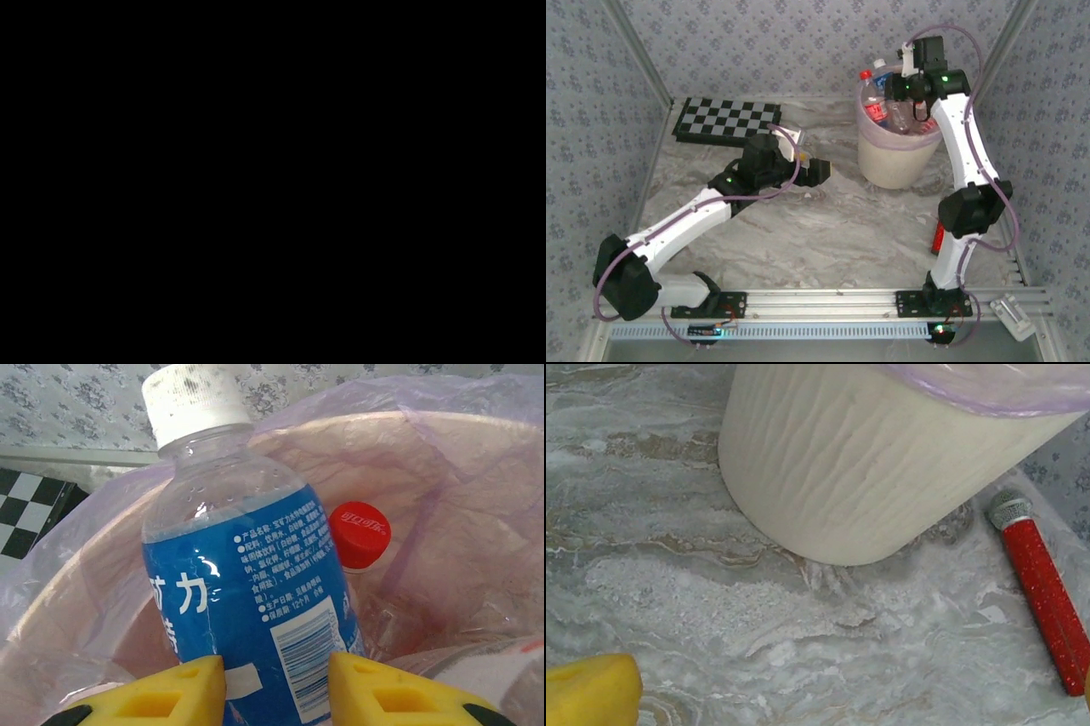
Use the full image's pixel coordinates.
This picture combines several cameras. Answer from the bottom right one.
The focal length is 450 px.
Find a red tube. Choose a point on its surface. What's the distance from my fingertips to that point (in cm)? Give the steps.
Where the fingertips would meet: at (860, 678), depth ≈ 9.3 cm
Red tube: at (1043, 589), depth ≈ 47.3 cm
Ahead = object depth − fingertip depth = 47.3 − 9.3 = 38.0 cm
Right of the fingertips ≈ 19.9 cm
Down from the fingertips ≈ 5.0 cm
Distance = √(ahead² + right² + down²) = √(38.0² + 19.9² + 5.0²) = 43.2 cm
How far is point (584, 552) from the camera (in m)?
0.32
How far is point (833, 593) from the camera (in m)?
0.39
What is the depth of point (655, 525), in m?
0.35
